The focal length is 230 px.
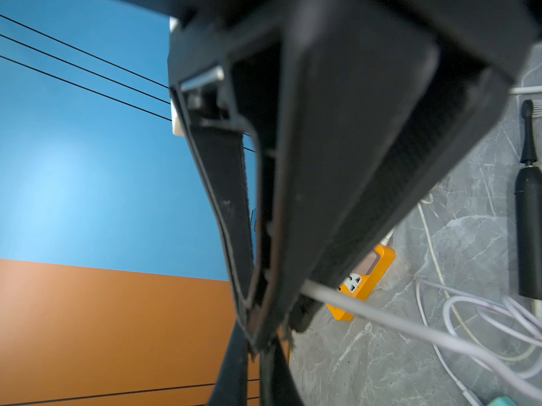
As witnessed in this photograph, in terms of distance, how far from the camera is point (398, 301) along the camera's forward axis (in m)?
0.386

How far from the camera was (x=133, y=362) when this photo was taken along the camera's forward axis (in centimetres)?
42.1

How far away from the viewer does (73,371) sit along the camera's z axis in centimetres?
37.3

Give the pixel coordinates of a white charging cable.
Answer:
[465, 344]

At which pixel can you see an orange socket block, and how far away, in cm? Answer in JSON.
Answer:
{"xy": [362, 277], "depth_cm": 41.6}

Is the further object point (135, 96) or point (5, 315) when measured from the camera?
point (135, 96)

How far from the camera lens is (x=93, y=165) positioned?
427 mm

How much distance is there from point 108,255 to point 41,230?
0.374 ft

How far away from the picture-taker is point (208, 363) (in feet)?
1.618

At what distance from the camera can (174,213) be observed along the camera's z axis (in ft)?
1.631

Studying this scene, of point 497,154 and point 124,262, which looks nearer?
point 497,154

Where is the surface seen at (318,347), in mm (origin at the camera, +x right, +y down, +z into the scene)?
(99, 291, 503)

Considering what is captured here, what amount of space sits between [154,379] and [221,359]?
137 mm

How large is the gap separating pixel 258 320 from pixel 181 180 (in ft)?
1.645

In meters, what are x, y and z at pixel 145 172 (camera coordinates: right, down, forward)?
(-0.275, -0.063, 0.476)

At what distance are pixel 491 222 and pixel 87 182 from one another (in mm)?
653

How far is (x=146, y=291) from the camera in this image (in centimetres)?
44.7

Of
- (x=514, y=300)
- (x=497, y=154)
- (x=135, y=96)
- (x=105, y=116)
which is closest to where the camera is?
(x=514, y=300)

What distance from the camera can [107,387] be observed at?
1.299 feet

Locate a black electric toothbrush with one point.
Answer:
(532, 211)
